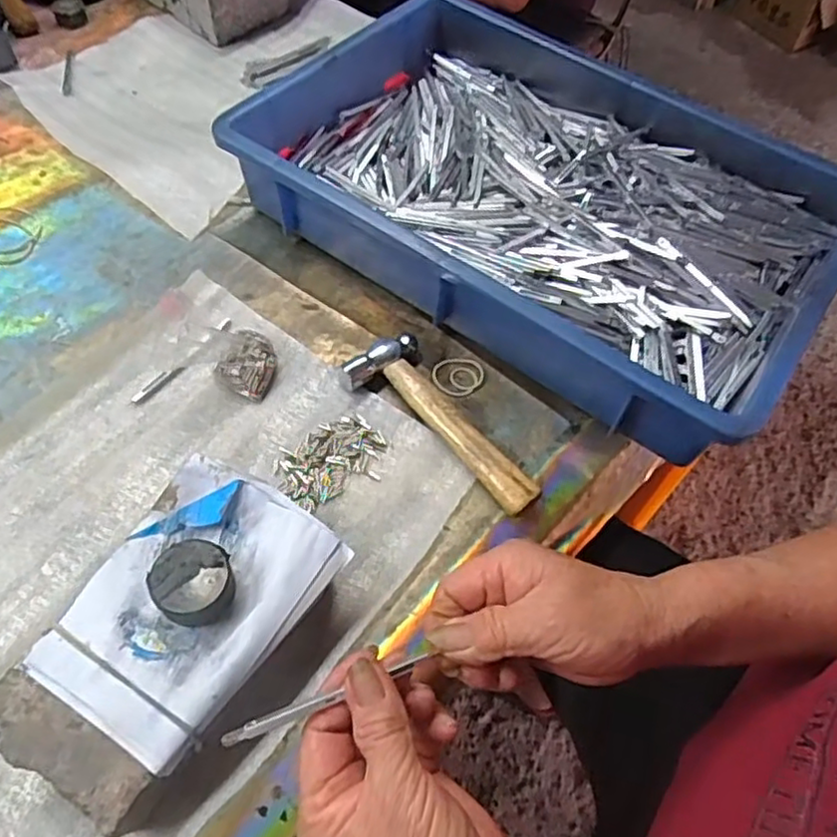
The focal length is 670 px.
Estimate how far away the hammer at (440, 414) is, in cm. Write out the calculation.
Opposite edges: (373, 343), (515, 514)
True size parallel to the image plane ≈ 14.9 cm
Size in the image = √((515 - 373)² + (514 - 343)²) = 222 px
Distance from the camera = focal length × true size / size in the image = 670 × 14.9 / 222 = 45.0 cm
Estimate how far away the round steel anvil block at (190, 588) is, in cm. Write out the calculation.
Opposite edges: (146, 583), (235, 583)
True size parallel to the image plane ≈ 4.5 cm
Size in the image = 235 - 146 = 89 px
Distance from the camera = focal length × true size / size in the image = 670 × 4.5 / 89 = 33.9 cm
